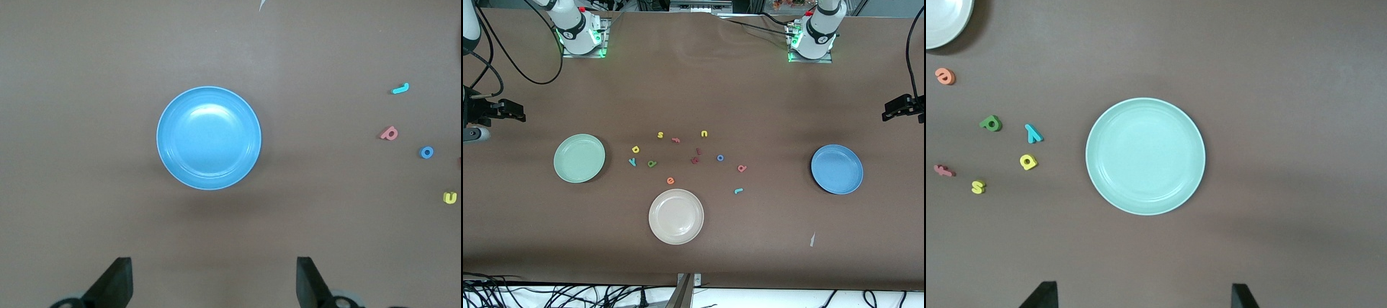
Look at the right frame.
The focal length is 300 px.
Input: Along the gripper's pointing direction, how far is the fingertip plane from the green plate seen at 1146,156? Answer in centimetres. A rough figure will do. Digits only.
Output: 36
Input: Shift the hand to face the green plate seen at 1146,156: how much over and up or down? Answer in centimetres. A rough figure will do.
Output: left by 2, up by 6
